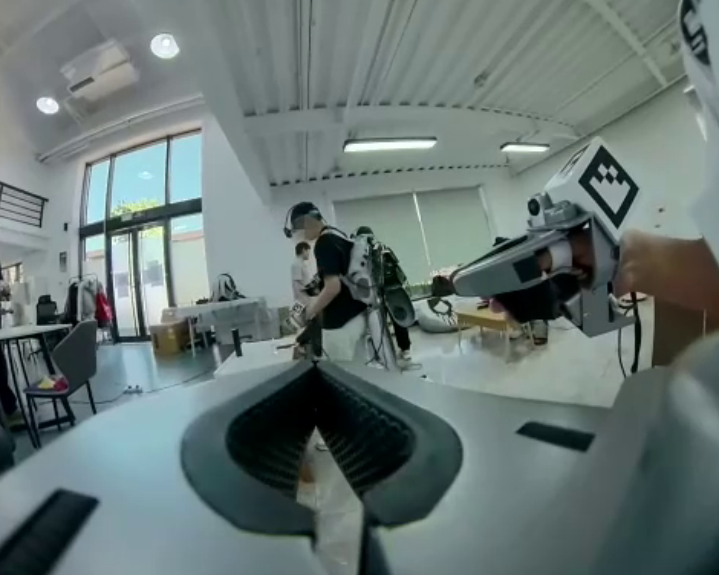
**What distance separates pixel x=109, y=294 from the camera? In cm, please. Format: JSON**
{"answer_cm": 308.8}

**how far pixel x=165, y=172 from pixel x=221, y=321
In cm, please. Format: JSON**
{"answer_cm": 339.7}

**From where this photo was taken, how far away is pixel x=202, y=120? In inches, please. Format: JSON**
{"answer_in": 121.8}

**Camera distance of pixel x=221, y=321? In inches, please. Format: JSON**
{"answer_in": 120.4}

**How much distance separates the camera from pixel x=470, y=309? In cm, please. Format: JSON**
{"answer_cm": 282.4}

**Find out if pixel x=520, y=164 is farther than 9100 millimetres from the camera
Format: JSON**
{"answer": false}

